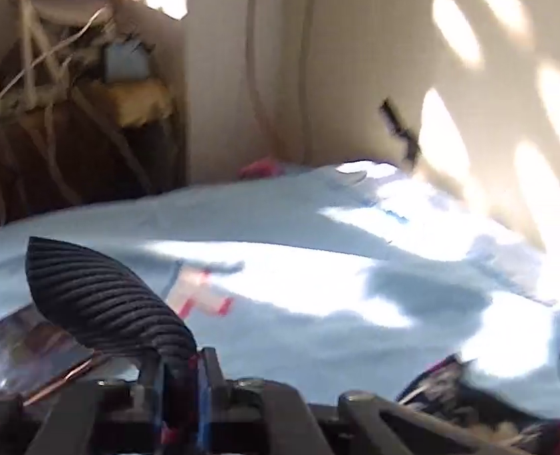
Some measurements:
What's the camera depth reading for the surface at (173,79)? (in cm)
=> 61.5
how far is it the surface at (435,307) to the surface at (336,284)
(in cm)
=> 8.0
Estimate the distance from the camera to the surface at (397,309). (in cm)
=> 36.8
